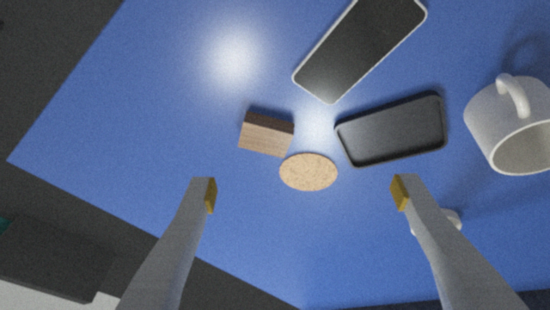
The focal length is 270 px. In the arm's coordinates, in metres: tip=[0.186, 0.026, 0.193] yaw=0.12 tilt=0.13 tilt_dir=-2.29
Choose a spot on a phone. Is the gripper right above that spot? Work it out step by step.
Phone: pixel (357, 46)
Spot straight below the gripper: (309, 11)
Error right in the picture ≈ 0.054 m
Error up in the picture ≈ -0.033 m
Picture right, in the arm's axes = (cos(yaw), sin(yaw)) = (cos(0.12), sin(0.12)) = (0.993, 0.120)
Picture up, in the arm's axes = (-sin(yaw), cos(yaw)) = (-0.120, 0.993)
Move = error right * picture right + error up * picture up = 0.054 * (0.993, 0.120) + (-0.033) * (-0.120, 0.993) = (0.058, -0.026) m
New position = tip + move = (0.186, 0.026) + (0.058, -0.026) = (0.244, 0.000) m
Distance to move = sqrt(0.058^2 + (-0.026)^2) = 0.064 m
Lined up (within 0.02 m)? 0.064 >= 0.02, so no
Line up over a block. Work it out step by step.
Block: pixel (265, 134)
Spot straight below the gripper: (309, 11)
Error right in the picture ≈ -0.053 m
Error up in the picture ≈ -0.156 m
Picture right, in the arm's axes = (cos(yaw), sin(yaw)) = (cos(0.12), sin(0.12)) = (0.993, 0.120)
Picture up, in the arm's axes = (-sin(yaw), cos(yaw)) = (-0.120, 0.993)
Move = error right * picture right + error up * picture up = -0.053 * (0.993, 0.120) + (-0.156) * (-0.120, 0.993) = (-0.034, -0.161) m
New position = tip + move = (0.186, 0.026) + (-0.034, -0.161) = (0.152, -0.135) m
Distance to move = sqrt((-0.034)^2 + (-0.161)^2) = 0.165 m
Lined up to begin with (within 0.02 m)? 0.165 >= 0.02, so no
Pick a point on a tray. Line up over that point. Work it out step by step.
Tray: pixel (394, 130)
Spot straight below the gripper: (309, 11)
Error right in the picture ≈ 0.130 m
Error up in the picture ≈ -0.158 m
Picture right, in the arm's axes = (cos(yaw), sin(yaw)) = (cos(0.12), sin(0.12)) = (0.993, 0.120)
Picture up, in the arm's axes = (-sin(yaw), cos(yaw)) = (-0.120, 0.993)
Move = error right * picture right + error up * picture up = 0.130 * (0.993, 0.120) + (-0.158) * (-0.120, 0.993) = (0.148, -0.141) m
New position = tip + move = (0.186, 0.026) + (0.148, -0.141) = (0.334, -0.115) m
Distance to move = sqrt(0.148^2 + (-0.141)^2) = 0.204 m
Lined up to begin with (within 0.02 m)? 0.204 >= 0.02, so no
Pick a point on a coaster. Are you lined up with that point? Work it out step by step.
Coaster: pixel (308, 171)
Spot straight below the gripper: (309, 11)
Error right in the picture ≈ 0.013 m
Error up in the picture ≈ -0.258 m
Picture right, in the arm's axes = (cos(yaw), sin(yaw)) = (cos(0.12), sin(0.12)) = (0.993, 0.120)
Picture up, in the arm's axes = (-sin(yaw), cos(yaw)) = (-0.120, 0.993)
Move = error right * picture right + error up * picture up = 0.013 * (0.993, 0.120) + (-0.258) * (-0.120, 0.993) = (0.044, -0.255) m
New position = tip + move = (0.186, 0.026) + (0.044, -0.255) = (0.230, -0.229) m
Distance to move = sqrt(0.044^2 + (-0.255)^2) = 0.259 m
Lined up (within 0.02 m)? 0.259 >= 0.02, so no
